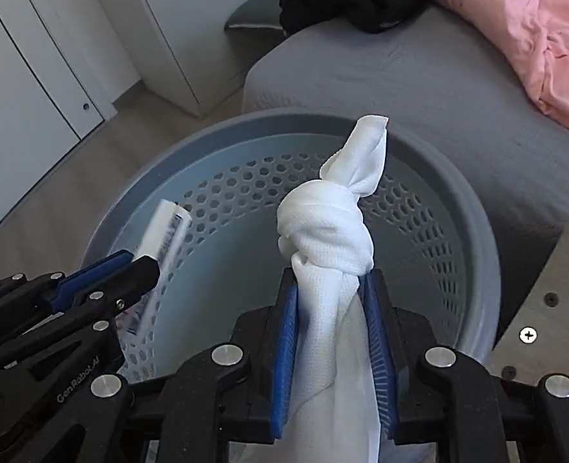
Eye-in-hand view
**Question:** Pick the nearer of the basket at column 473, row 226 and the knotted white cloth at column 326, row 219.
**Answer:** the knotted white cloth

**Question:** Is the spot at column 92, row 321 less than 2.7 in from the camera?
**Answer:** no

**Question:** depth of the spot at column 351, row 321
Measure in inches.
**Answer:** 4.6 in

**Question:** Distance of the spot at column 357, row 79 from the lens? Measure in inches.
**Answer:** 21.6 in

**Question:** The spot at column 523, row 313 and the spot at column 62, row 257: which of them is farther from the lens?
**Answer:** the spot at column 62, row 257

